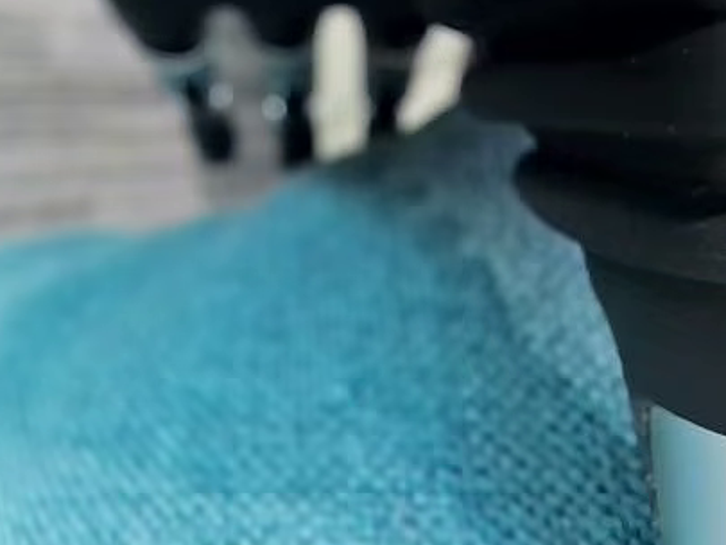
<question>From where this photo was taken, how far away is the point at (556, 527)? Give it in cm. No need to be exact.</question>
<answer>8</answer>
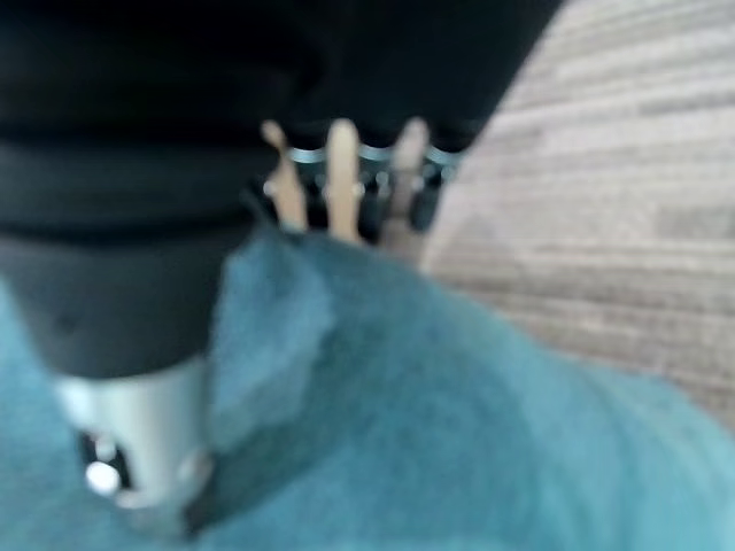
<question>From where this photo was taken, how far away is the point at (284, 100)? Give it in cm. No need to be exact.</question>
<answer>5</answer>
